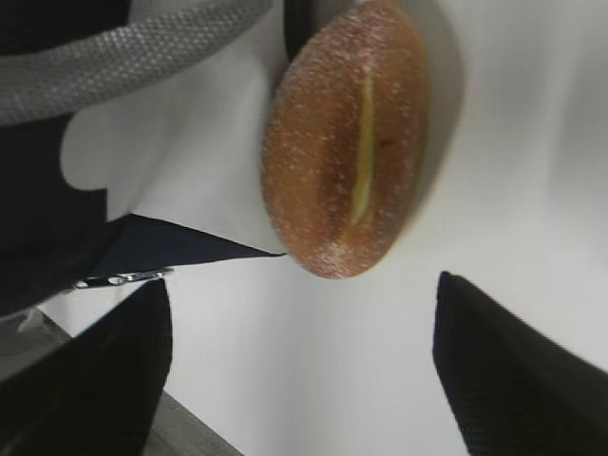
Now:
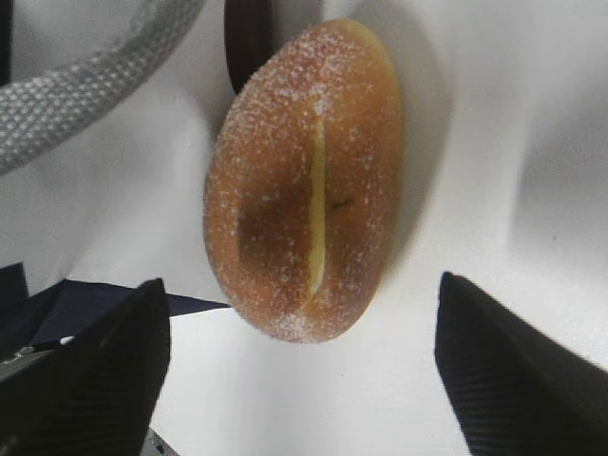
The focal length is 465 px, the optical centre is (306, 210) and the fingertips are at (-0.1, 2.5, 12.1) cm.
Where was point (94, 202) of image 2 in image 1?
[167, 142]
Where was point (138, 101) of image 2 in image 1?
[220, 54]
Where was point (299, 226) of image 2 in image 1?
[348, 163]
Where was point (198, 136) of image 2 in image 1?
[260, 90]
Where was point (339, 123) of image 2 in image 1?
[385, 79]
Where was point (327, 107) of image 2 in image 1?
[374, 66]
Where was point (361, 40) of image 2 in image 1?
[399, 17]
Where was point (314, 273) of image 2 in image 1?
[356, 206]
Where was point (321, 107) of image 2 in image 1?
[368, 67]
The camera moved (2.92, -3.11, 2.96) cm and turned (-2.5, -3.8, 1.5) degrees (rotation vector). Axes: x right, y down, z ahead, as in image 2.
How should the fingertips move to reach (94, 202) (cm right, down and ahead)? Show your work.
Same point in image 1: (167, 142)
Lens distortion: small
Corrected for the turn = (167, 142) rotated by (2.5, 3.8, -1.5) degrees = (197, 126)
Disparity in x = 197 - 94 = 103 px
Pixels from centre = 197 - 306 = -109 px
Depth = (focal length * move right - pixels from centre * move ahead) / disparity = (465 * 2.92 - (-109) * 2.96) / 103 = (1357.8 - (-322.64)) / 103 = 1680.44 / 103 = 16.3 cm
Right of the camera = (x - centre x) * depth / focal length = (94 - 306) * 16.3 / 465 = -7.4 cm
Down from the camera = (y - centre y) * depth / focal length = (202 - 210) * 16.3 / 465 = -0.3 cm
From the fingertips = (right, down, depth) - fingertips = (-7.4, -0.3, 16.3) - (-0.1, 2.5, 12.1) = (-7.3, -2.8, 4.2) cm
If I closed now, would that point be between the fingertips? no
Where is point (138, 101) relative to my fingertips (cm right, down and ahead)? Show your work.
Same point in image 1: (220, 54)
Lens distortion: small
Corrected for the turn = (220, 54) rotated by (2.5, 3.8, -1.5) degrees = (246, 35)
Disparity in x = 246 - 138 = 108 px
Pixels from centre = 246 - 306 = -60 px
Depth = (focal length * move right - pixels from centre * move ahead) / disparity = (465 * 2.92 - (-60) * 2.96) / 108 = (1357.8 - (-177.6)) / 108 = 1535.4 / 108 = 14.2 cm
Right of the camera = (x - centre x) * depth / focal length = (138 - 306) * 14.2 / 465 = -5.1 cm
Down from the camera = (y - centre y) * depth / focal length = (101 - 210) * 14.2 / 465 = -3.3 cm
From the fingertips = (right, down, depth) - fingertips = (-5.1, -3.3, 14.2) - (-0.1, 2.5, 12.1) = (-5.0, -5.8, 2.1) cm
If I closed now, would that point be between the fingertips? no
